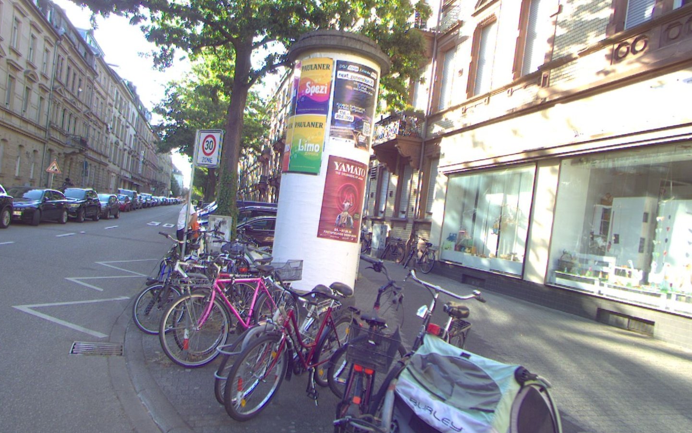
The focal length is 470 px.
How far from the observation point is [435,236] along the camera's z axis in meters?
15.8

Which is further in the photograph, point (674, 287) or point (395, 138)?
point (395, 138)

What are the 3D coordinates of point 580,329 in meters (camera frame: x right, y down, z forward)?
(4.04, 1.89, 8.45)

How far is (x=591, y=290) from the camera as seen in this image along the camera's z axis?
965 centimetres

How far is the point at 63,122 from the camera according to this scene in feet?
131

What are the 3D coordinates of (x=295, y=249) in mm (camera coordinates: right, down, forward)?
(-782, 484, 7181)

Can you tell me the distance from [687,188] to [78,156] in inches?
1866

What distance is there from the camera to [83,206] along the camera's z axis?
22.1 meters

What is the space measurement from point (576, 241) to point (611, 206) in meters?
1.16

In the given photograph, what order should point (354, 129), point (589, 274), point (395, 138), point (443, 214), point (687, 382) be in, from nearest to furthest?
point (687, 382) < point (354, 129) < point (589, 274) < point (443, 214) < point (395, 138)

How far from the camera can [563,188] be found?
10.8 meters

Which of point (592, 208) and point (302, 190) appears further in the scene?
point (592, 208)

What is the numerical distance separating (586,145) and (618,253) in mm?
2236

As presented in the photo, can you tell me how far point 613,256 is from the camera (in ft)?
33.5

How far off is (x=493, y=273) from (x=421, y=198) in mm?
5500

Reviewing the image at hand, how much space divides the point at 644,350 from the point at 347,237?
15.3ft

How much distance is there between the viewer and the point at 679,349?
7.63 m

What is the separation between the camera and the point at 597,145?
962 cm

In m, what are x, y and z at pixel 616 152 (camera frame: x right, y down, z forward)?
(5.09, -1.16, 9.39)

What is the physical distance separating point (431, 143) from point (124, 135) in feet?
208

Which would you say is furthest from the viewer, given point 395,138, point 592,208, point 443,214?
point 395,138

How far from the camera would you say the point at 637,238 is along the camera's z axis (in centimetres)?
977
